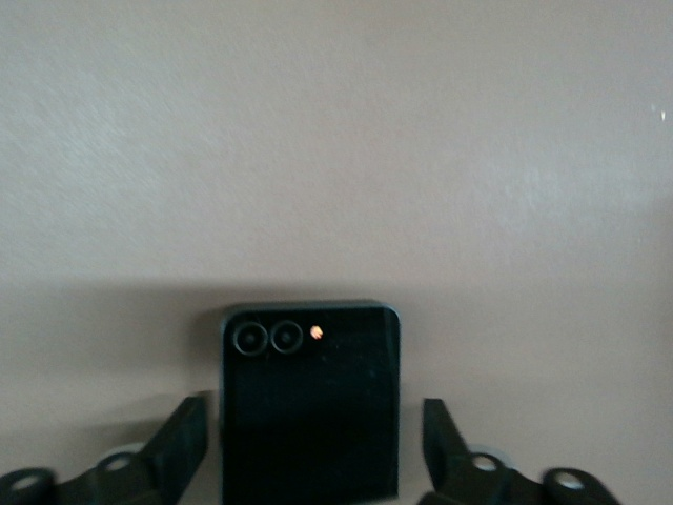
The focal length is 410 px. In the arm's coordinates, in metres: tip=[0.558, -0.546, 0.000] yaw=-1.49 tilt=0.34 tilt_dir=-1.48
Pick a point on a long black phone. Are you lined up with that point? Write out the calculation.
Long black phone: pixel (309, 402)
Going straight down, the gripper lands at: (314, 411)
Offset right in the picture ≈ -0.008 m
Offset up in the picture ≈ 0.014 m
Picture right, in the arm's axes = (cos(yaw), sin(yaw)) = (cos(-1.49), sin(-1.49)) = (0.081, -0.997)
Picture up, in the arm's axes = (-sin(yaw), cos(yaw)) = (0.997, 0.081)
Move = offset right · picture right + offset up · picture up = -0.008 · (0.081, -0.997) + 0.014 · (0.997, 0.081) = (0.013, 0.009) m
Goal = tip + move = (0.558, -0.546) + (0.013, 0.009) = (0.571, -0.537) m
Distance to move = √(0.013² + 0.009²) = 0.016 m
Lined up (within 0.02 m)? 0.016 < 0.02, so yes
